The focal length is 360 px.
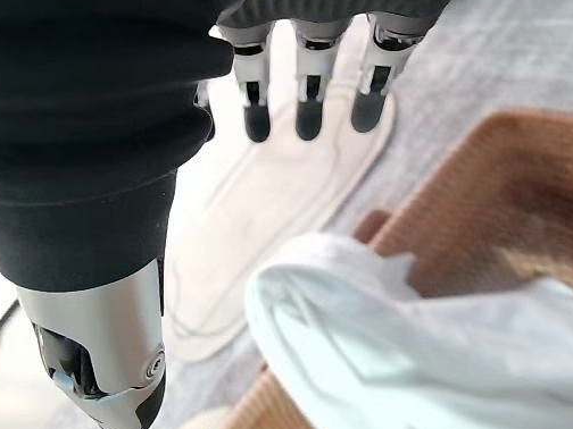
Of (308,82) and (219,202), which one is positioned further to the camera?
(219,202)

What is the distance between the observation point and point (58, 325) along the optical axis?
0.06 meters

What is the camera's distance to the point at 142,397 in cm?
8.6

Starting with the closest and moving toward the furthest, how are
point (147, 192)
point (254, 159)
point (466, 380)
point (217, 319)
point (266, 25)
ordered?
point (147, 192) < point (266, 25) < point (466, 380) < point (217, 319) < point (254, 159)

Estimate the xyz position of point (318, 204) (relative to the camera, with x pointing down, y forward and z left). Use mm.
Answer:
(-20, 720, -66)

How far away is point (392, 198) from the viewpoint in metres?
0.62

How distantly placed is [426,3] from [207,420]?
1.189ft

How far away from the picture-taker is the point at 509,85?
1.914 feet

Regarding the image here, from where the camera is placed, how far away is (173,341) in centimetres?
79.0

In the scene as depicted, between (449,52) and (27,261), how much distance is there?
2.593ft

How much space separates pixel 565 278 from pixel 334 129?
1.852 feet

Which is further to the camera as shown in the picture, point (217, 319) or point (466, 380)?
point (217, 319)

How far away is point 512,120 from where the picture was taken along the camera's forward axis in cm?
30.4

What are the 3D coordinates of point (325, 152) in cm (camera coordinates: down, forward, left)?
(-13.5, 78.6, -8.6)

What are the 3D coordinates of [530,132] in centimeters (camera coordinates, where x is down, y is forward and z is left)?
(-6.7, 31.0, -19.9)

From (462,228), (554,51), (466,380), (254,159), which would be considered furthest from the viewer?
(254,159)

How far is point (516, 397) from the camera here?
0.18m

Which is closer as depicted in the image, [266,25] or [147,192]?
[147,192]

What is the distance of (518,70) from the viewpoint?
1.923 feet

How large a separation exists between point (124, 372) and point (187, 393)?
70.3cm

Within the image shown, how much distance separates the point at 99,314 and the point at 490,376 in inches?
7.36

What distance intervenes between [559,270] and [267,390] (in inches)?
10.29

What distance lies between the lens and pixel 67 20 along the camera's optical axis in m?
0.04
